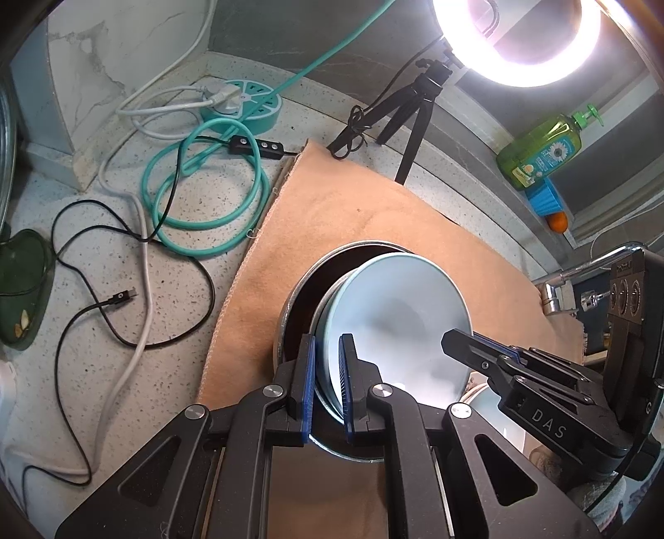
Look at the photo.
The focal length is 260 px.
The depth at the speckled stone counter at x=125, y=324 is 17.2 centimetres.
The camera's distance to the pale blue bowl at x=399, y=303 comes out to 16.7 centimetres.
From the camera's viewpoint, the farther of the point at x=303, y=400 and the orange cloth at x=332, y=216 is the orange cloth at x=332, y=216.
